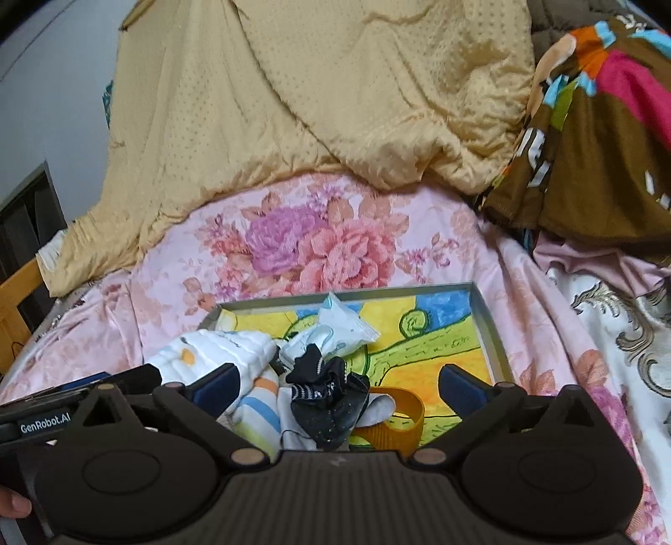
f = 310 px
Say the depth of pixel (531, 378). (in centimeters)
around 25 cm
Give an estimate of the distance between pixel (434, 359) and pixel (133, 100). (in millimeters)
around 1083 mm
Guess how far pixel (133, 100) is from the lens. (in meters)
around 0.69 m
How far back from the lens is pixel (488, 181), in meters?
around 0.42 m
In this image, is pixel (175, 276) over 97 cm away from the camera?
no
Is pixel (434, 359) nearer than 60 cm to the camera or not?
yes
